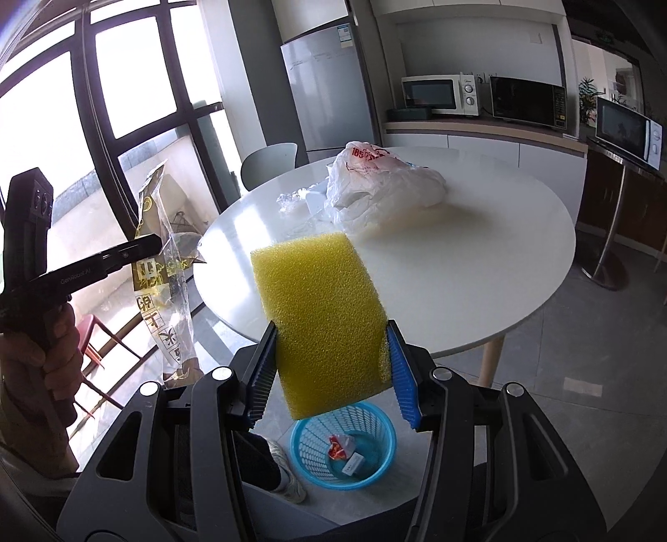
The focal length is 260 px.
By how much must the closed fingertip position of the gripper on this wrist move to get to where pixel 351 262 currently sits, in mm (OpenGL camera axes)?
(10, 37, -11)

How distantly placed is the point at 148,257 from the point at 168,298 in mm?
41

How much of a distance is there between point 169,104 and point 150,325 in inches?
74.44

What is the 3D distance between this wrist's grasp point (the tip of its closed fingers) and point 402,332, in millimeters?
113

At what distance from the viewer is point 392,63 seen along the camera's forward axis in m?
1.234

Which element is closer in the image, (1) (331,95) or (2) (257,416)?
(2) (257,416)

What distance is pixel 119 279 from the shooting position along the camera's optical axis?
1.359 meters

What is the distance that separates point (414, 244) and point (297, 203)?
0.258 meters

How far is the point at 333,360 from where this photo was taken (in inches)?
4.13

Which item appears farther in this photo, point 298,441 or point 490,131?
point 490,131

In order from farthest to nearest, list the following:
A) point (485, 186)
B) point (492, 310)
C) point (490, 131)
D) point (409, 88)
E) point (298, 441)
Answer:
1. point (409, 88)
2. point (490, 131)
3. point (298, 441)
4. point (485, 186)
5. point (492, 310)

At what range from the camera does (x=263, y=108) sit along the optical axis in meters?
1.403

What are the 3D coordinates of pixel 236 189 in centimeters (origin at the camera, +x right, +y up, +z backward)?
(-78.0, 60.6, -195.4)

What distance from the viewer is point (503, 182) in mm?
429

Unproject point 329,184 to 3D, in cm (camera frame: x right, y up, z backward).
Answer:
(-0.2, 10.7, -34.0)

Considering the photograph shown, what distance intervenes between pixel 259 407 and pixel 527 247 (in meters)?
0.346

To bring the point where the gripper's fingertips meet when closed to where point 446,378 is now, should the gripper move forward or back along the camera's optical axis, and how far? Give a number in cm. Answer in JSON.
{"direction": "back", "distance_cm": 5.9}

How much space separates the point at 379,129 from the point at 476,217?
1199 millimetres

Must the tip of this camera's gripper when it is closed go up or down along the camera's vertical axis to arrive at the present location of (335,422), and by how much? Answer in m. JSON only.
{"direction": "down", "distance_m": 0.454}

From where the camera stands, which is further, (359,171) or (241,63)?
(241,63)

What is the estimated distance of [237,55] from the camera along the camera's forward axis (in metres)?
1.159

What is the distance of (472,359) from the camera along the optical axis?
853 millimetres

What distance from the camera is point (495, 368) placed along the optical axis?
0.484 metres

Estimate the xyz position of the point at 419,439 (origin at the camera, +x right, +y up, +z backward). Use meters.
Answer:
(0.292, -0.584, -0.671)

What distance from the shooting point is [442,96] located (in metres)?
1.101

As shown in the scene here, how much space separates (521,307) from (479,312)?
4.8cm

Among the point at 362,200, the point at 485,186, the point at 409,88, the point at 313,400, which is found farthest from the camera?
the point at 409,88
